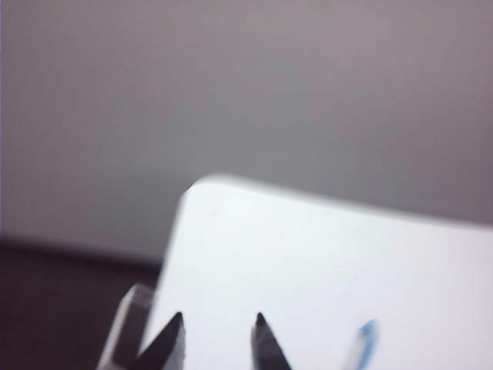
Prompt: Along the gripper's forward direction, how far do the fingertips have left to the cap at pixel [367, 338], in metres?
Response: roughly 0.151 m

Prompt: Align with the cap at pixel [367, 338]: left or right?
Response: right

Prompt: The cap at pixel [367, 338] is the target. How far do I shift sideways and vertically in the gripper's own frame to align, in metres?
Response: right 0.112 m, then down 0.199 m

